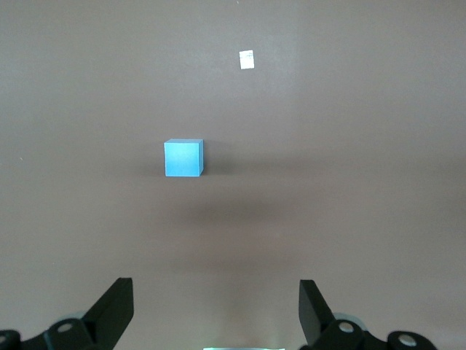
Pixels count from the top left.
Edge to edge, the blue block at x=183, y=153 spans 0.065 m.
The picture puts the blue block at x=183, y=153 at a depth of 0.490 m.
